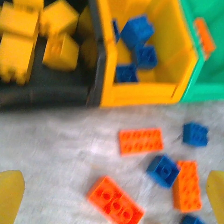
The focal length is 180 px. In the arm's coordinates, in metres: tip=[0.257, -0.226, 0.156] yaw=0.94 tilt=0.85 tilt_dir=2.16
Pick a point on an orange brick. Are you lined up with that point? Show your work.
Orange brick: at (115, 201)
Going straight down, the gripper lands at: (72, 178)
Error right in the image ≈ 0.047 m
Error up in the image ≈ -0.025 m
Image right, in the arm's axes = (cos(yaw), sin(yaw)) = (cos(0.94), sin(0.94)) = (0.590, 0.808)
Image up, in the arm's axes = (-sin(yaw), cos(yaw)) = (-0.808, 0.590)
Move = error right · image right + error up · image up = 0.047 · (0.590, 0.808) + (-0.025) · (-0.808, 0.590) = (0.048, 0.023) m
New position = tip + move = (0.257, -0.226) + (0.048, 0.023) = (0.305, -0.203) m
Distance to move = √(0.048² + 0.023²) = 0.053 m
Lined up (within 0.02 m)? 0.053 ≥ 0.02, so no
